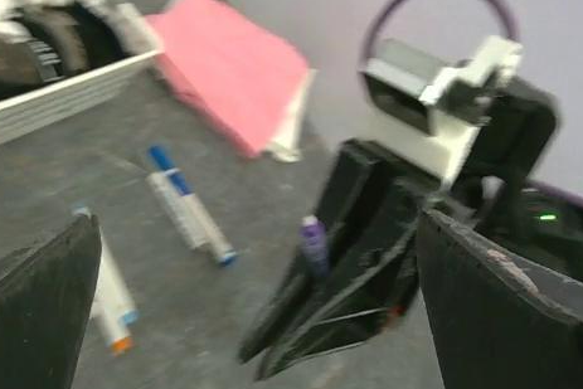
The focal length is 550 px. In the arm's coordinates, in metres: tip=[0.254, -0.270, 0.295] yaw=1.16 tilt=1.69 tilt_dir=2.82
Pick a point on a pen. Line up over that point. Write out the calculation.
Pen: at (223, 251)
Where the gripper would land: below the picture
Offset right in the picture ~ 0.163 m
Offset up in the picture ~ 0.238 m
Picture right, in the arm's axes = (cos(yaw), sin(yaw)) = (cos(1.16), sin(1.16)) = (0.399, 0.917)
Picture up, in the arm's axes = (-sin(yaw), cos(yaw)) = (-0.917, 0.399)
Move = offset right * picture right + offset up * picture up = 0.163 * (0.399, 0.917) + 0.238 * (-0.917, 0.399) = (-0.153, 0.244) m
Target = tip + move = (0.254, -0.270) + (-0.153, 0.244) = (0.101, -0.026) m
Length of the move = sqrt((-0.153)**2 + 0.244**2) = 0.288 m
Lined up before moving (within 0.02 m)? 0.288 >= 0.02, so no
